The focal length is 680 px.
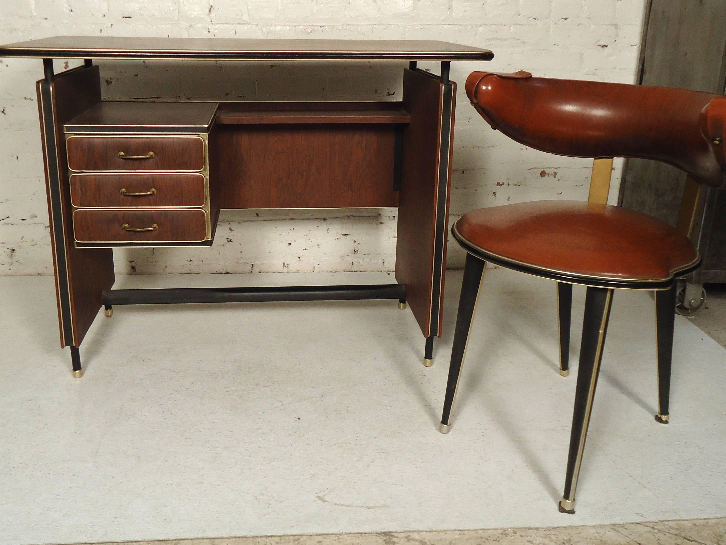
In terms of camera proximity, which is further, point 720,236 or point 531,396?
point 720,236

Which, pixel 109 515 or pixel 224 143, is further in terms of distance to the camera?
pixel 224 143

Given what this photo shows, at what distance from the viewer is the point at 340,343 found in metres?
2.27

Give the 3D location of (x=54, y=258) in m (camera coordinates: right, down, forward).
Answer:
(-0.86, -0.04, 1.92)

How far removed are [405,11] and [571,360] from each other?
4.81ft

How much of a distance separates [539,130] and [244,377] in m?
1.09

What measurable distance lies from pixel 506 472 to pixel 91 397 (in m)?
1.15

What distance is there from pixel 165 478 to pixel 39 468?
0.30m

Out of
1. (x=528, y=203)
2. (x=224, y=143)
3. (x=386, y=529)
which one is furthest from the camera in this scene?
(x=224, y=143)

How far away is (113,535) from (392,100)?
1843mm

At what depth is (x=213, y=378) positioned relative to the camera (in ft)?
6.67

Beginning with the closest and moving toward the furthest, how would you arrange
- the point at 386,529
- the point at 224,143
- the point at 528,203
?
the point at 386,529
the point at 528,203
the point at 224,143

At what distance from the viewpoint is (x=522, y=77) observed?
168cm

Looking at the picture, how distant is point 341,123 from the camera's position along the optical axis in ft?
7.43

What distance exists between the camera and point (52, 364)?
2.11 m

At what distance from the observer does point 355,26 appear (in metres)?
2.65

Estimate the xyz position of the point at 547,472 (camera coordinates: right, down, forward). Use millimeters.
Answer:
(438, 475, 1609)

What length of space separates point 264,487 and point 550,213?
0.92m

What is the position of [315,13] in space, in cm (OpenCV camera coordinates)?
(-18, -99, 261)

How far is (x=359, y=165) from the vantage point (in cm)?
243

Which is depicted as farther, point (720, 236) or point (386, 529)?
point (720, 236)

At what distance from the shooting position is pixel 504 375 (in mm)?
2075

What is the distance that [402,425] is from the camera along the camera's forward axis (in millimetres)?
1795
